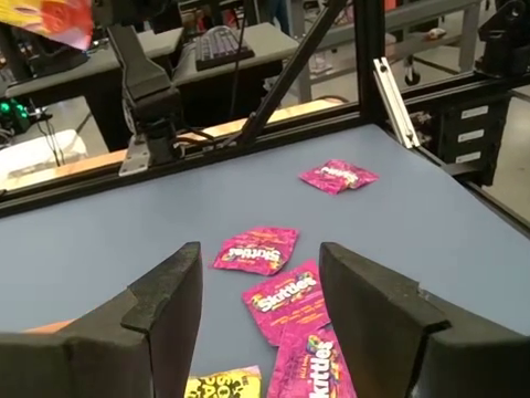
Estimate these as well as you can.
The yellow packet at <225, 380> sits 7.1 inches from the gripper's fingertips.
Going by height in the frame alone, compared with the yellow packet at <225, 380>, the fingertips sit higher.
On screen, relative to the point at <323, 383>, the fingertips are higher.
